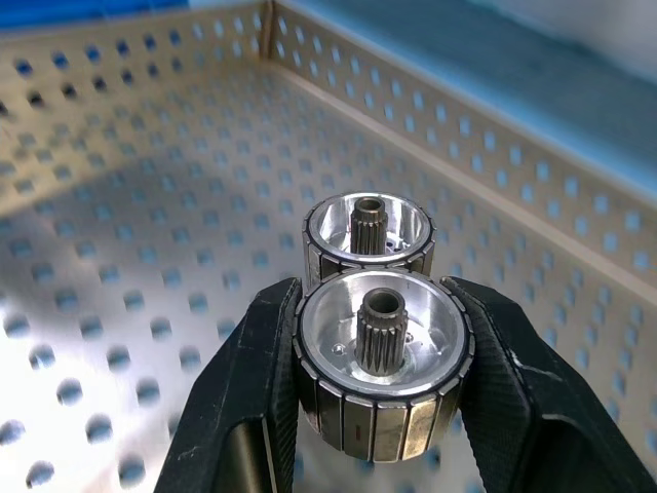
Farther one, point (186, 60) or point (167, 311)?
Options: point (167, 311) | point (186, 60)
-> point (186, 60)
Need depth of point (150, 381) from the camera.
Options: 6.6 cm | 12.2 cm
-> 12.2 cm
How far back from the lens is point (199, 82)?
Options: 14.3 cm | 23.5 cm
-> 23.5 cm
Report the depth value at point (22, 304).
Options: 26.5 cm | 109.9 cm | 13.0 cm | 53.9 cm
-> 13.0 cm
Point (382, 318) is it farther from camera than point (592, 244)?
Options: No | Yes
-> No
